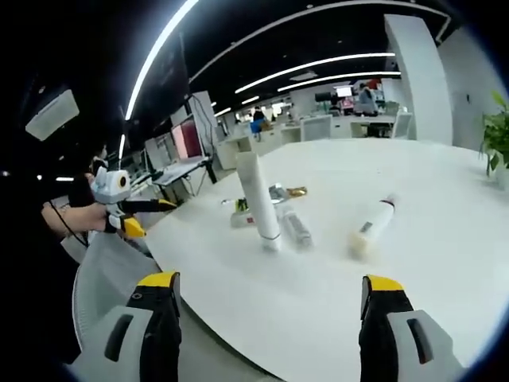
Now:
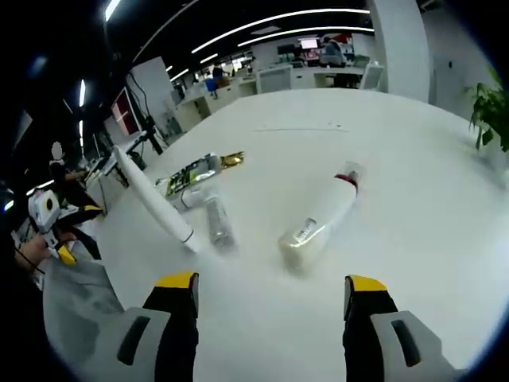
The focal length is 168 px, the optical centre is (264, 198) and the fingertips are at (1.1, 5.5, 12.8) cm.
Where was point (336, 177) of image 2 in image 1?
[380, 201]
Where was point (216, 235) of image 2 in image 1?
[302, 234]
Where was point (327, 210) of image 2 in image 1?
[376, 219]
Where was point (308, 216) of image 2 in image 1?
[367, 221]
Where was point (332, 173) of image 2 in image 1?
[377, 199]
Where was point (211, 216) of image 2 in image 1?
[295, 222]
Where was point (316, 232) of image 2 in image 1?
[373, 232]
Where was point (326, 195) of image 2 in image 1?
[375, 210]
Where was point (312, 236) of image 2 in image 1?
[371, 234]
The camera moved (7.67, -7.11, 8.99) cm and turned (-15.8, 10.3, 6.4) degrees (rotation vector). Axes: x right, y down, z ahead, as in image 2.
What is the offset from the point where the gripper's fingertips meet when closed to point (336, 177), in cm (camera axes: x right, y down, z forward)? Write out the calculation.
In image 1: (380, 201)
Lens distortion: large, but it has little effect on this depth
Without the rotation = (380, 201) rotated by (15.8, -10.3, -6.4) degrees = (341, 145)
Parallax in y = 145 − 177 = -32 px
Pixels from centre = 145 − 198 = -53 px
Depth = (focal length × move down − pixels from centre × move ahead) / parallax = (168 × (-7.11) − (-53) × 8.99) / (-32) = (-1194.48 − (-476.47)) / (-32) = -718.01 / (-32) = 22.4 cm
Right of the camera ≈ 10.3 cm
Down from the camera ≈ -2.9 cm
Offset = (right, down, depth) − fingertips = (10.3, -2.9, 22.4) − (1.1, 5.5, 12.8) = (9.2, -8.4, 9.6) cm
If I closed now, would that point be between the fingertips? no
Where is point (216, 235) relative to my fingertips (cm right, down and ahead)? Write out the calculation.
In image 1: (302, 234)
Lens distortion: small
Without the rotation = (302, 234) rotated by (15.8, -10.3, -6.4) degrees = (272, 184)
Parallax in x = 272 − 216 = 56 px
Pixels from centre = 272 − 264 = 8 px
Depth = (focal length × move right − pixels from centre × move ahead) / parallax = (168 × 7.67 − 8 × 8.99) / 56 = (1288.56 − 71.92) / 56 = 1216.64 / 56 = 21.7 cm
Right of the camera ≈ -6.5 cm
Down from the camera ≈ 5.0 cm
Offset = (right, down, depth) − fingertips = (-6.5, 5.0, 21.7) − (1.1, 5.5, 12.8) = (-7.6, -0.5, 8.9) cm
If I closed now, would that point be between the fingertips? no
